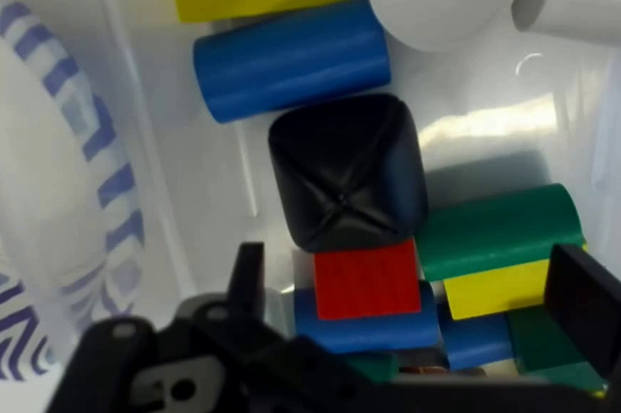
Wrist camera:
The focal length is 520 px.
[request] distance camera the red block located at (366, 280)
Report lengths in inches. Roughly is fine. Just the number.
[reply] 8
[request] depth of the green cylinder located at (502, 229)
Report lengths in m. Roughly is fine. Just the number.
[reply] 0.20
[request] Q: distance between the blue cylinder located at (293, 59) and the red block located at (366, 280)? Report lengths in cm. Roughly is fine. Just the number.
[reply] 9
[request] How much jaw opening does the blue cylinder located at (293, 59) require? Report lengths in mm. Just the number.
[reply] 28
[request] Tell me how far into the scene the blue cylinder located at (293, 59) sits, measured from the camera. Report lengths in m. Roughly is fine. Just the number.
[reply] 0.16
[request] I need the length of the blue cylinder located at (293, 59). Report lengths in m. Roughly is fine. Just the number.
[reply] 0.06
